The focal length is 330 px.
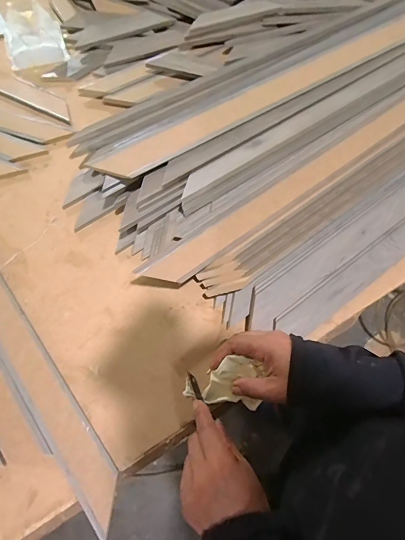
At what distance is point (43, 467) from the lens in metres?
0.37

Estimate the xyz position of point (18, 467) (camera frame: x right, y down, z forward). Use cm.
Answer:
(-19.9, 21.2, 36.6)

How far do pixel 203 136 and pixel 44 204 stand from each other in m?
0.26

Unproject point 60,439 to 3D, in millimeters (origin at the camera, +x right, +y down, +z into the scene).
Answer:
(-158, 188, 374)

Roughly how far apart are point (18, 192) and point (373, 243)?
52.7 centimetres

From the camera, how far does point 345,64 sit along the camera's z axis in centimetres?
51.0

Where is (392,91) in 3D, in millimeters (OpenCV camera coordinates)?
(295, -277, 503)

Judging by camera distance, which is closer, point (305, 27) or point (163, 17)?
point (305, 27)

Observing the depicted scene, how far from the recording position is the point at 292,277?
1.386ft

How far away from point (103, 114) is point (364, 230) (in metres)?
0.47

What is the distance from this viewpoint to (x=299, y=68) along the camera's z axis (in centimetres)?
50.6

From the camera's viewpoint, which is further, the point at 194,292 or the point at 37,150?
the point at 37,150

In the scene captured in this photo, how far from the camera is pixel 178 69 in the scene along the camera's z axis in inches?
22.32

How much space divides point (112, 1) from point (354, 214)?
62.3 cm

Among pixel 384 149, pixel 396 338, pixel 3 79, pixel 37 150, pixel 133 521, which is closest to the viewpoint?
pixel 384 149

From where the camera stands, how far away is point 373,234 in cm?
45.3

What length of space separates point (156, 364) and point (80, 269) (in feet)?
0.56

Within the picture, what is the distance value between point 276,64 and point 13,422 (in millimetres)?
614

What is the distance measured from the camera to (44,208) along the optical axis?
49.9 centimetres

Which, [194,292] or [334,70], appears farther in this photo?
[334,70]

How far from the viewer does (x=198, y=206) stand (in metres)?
0.43

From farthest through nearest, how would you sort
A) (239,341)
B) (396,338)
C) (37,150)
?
(396,338) → (37,150) → (239,341)

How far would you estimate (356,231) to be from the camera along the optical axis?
0.45m
